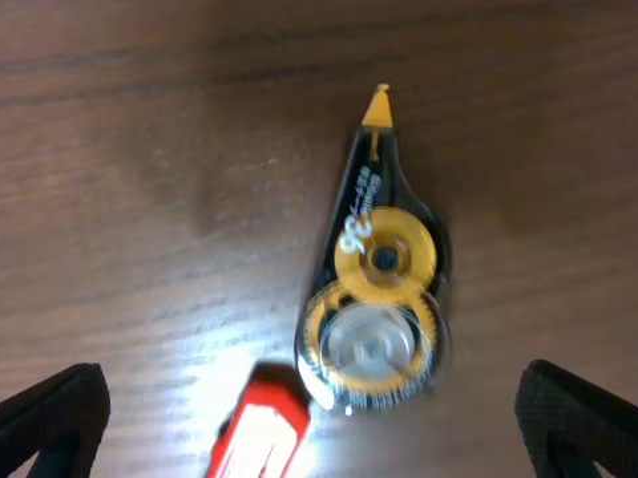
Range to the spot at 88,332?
About 14.4 cm.
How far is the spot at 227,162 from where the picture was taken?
About 13.0 cm.
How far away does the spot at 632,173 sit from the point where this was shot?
About 12.9 cm.
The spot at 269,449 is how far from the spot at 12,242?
About 10.9 cm.
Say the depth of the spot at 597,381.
About 14.5 cm.
